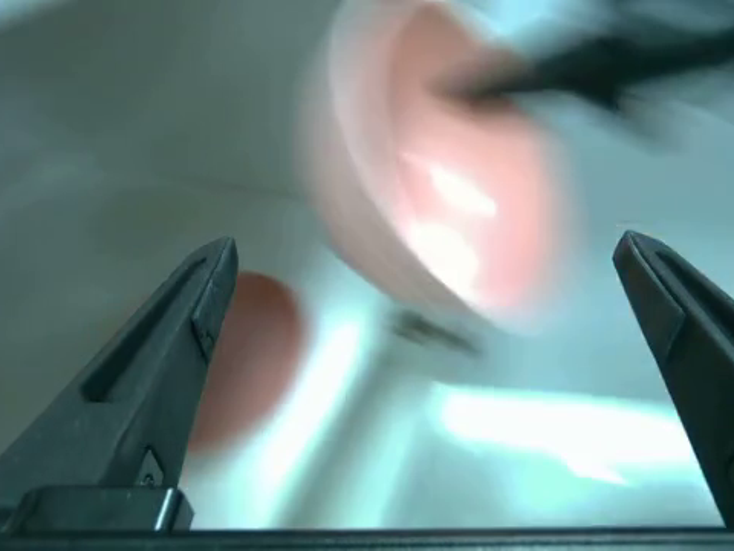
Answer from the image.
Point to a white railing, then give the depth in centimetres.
not visible
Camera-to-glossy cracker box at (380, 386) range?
not visible
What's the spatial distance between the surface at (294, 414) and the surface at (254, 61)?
29.9 cm
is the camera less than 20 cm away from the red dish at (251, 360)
nope
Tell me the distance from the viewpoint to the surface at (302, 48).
41.9 cm
